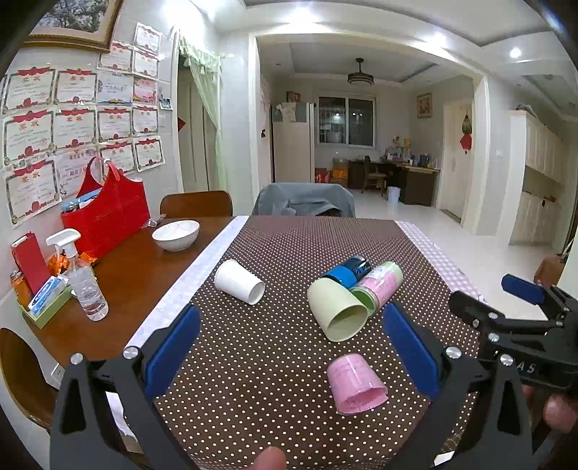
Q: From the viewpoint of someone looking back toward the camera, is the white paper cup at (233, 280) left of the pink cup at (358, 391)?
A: no
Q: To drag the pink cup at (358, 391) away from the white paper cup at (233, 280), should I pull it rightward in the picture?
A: yes
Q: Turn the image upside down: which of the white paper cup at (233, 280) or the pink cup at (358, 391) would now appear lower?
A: the white paper cup
